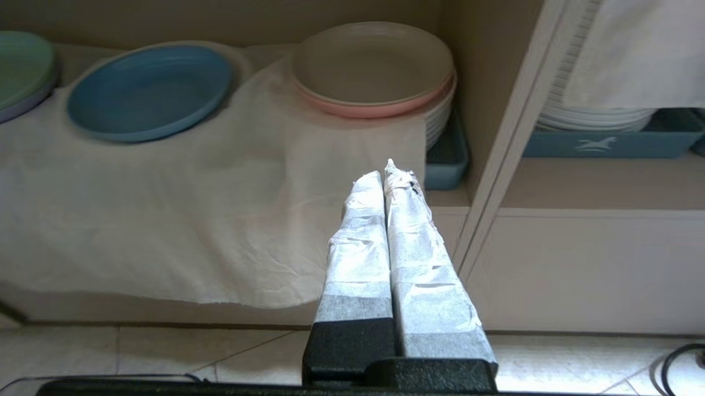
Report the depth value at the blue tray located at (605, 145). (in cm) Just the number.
44.4

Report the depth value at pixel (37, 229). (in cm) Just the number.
43.9

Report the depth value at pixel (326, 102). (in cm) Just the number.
38.2

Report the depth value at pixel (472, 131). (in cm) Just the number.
40.7

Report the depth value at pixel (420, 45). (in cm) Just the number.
46.5

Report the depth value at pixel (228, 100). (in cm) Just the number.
44.1

